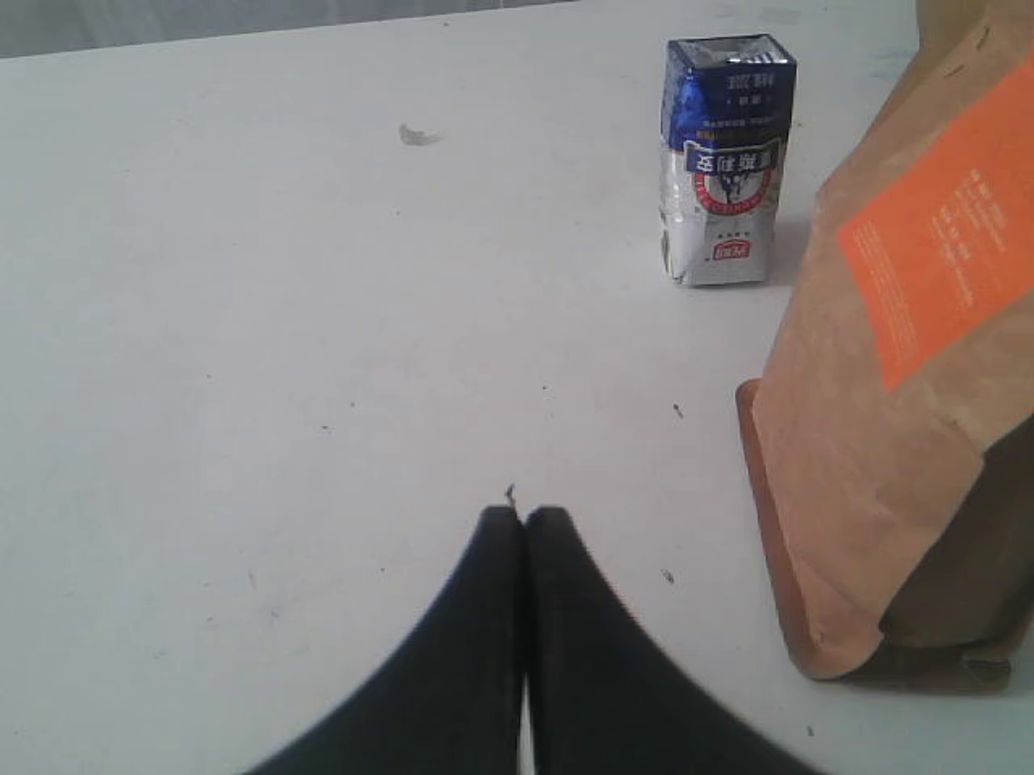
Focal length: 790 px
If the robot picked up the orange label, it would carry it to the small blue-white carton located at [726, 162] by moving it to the left in the frame.
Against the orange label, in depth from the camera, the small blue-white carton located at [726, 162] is farther.
